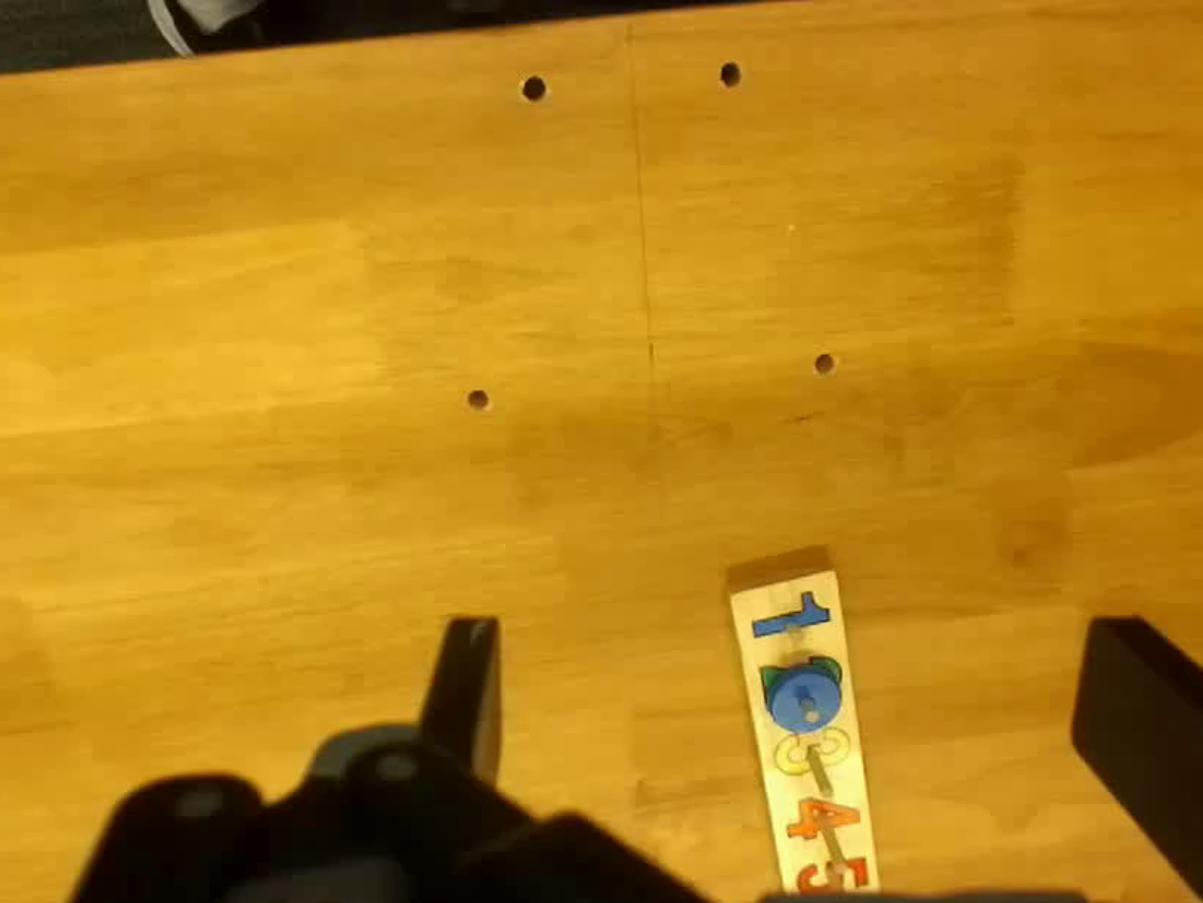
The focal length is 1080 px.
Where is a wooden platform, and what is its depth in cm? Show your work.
Location: (792, 786)
Edge pixels: (756, 739), (857, 721)
Span in the image = √((857 − 756)² + (739 − 721)²) = 103 px
Physical span ≈ 5.5 cm
Depth = focal length × physical span / span in the image = 1080 × 5.5 / 103 = 57.7 cm
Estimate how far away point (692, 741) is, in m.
0.577
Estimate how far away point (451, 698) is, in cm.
13.1
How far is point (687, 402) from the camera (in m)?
0.501
